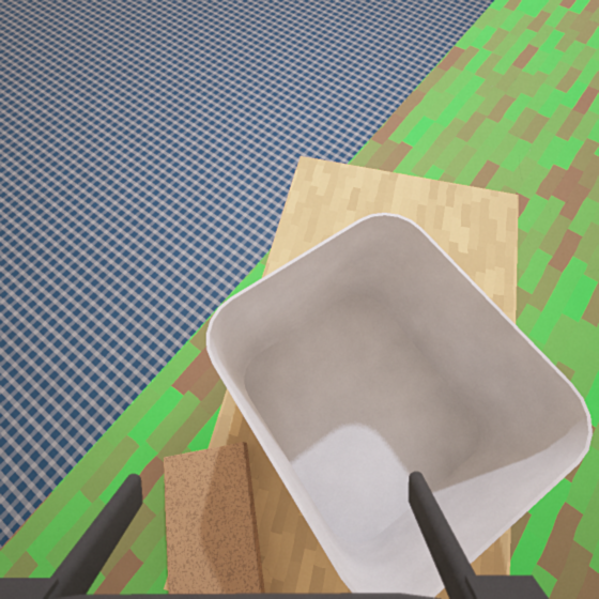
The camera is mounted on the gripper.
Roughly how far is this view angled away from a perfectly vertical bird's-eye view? 23 degrees
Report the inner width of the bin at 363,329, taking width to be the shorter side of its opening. 16.4 cm
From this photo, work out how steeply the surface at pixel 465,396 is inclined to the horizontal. 89 degrees
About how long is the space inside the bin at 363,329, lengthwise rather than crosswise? 18.7 cm
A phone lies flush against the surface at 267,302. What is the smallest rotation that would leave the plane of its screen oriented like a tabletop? 90 degrees
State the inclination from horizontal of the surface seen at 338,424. 0 degrees
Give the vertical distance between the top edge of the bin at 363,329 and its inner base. 14.1 cm
